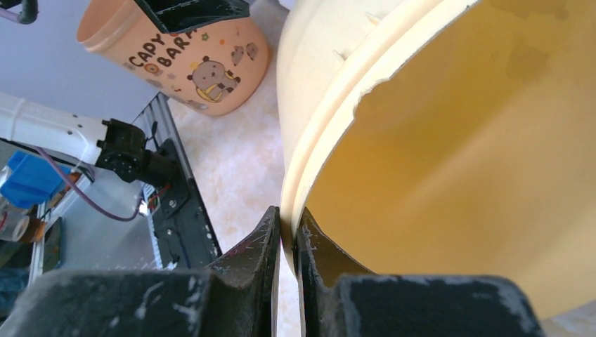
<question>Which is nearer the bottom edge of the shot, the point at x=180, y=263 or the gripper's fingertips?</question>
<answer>the point at x=180, y=263</answer>
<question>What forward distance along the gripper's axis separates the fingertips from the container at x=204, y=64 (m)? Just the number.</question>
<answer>0.367</answer>
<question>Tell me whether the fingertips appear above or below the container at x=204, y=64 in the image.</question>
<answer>below</answer>
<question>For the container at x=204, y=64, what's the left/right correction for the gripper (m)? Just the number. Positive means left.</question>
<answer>0.147</answer>
